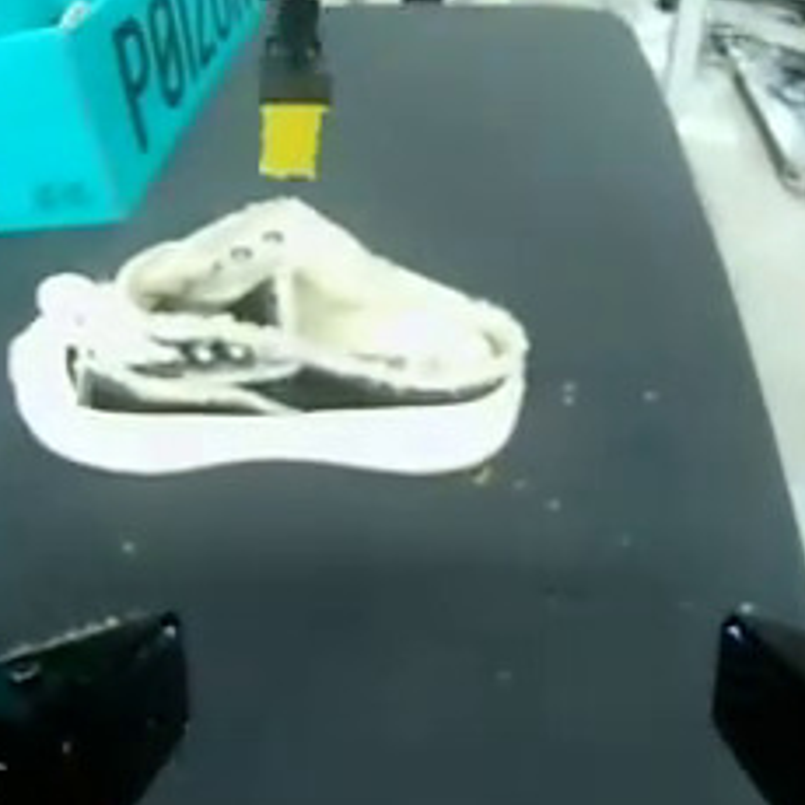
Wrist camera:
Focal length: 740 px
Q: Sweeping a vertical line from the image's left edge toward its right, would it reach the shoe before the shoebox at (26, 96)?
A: no
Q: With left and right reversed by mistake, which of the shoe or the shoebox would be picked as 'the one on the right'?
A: the shoebox
